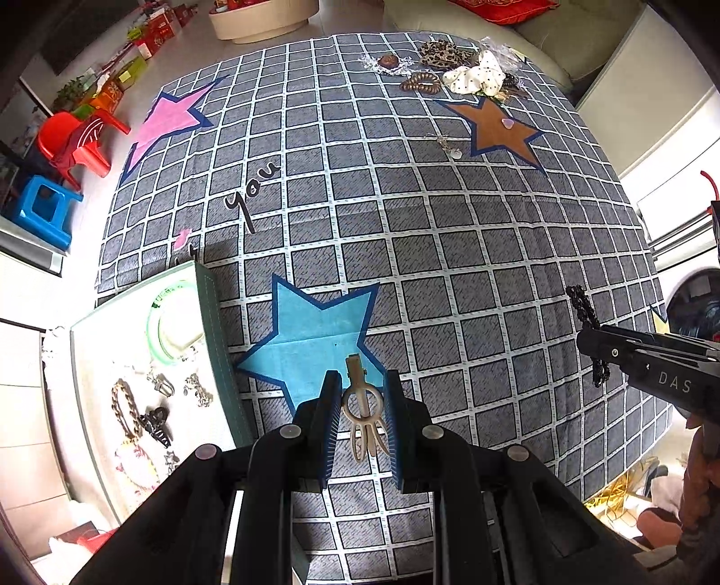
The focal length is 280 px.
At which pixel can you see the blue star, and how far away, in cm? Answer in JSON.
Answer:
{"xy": [311, 333], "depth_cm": 21.4}

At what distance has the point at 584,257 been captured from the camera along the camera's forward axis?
23.3cm

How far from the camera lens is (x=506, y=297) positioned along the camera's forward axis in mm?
222

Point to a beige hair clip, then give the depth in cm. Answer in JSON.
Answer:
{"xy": [363, 407], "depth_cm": 12.5}

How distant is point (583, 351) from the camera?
15.1 cm

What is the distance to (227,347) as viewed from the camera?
0.21 metres

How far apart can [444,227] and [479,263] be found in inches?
1.76

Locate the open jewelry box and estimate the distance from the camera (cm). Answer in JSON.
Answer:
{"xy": [135, 383], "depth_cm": 19.5}

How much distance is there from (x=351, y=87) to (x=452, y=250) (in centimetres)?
25.0

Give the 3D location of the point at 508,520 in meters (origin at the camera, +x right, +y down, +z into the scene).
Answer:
(0.036, 0.052, 0.046)

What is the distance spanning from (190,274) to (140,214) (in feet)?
0.48

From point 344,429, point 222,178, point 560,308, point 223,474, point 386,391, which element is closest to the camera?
point 223,474

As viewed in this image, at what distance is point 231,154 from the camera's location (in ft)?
0.82

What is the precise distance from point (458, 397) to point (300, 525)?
0.575 ft

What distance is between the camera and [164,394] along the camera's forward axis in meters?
0.19

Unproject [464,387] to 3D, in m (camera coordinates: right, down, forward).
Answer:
(0.081, 0.064, 0.208)

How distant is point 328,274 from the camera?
0.733 ft

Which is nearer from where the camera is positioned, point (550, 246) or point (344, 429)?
point (344, 429)

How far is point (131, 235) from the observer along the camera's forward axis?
0.750 ft

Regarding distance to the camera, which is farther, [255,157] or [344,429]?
[255,157]
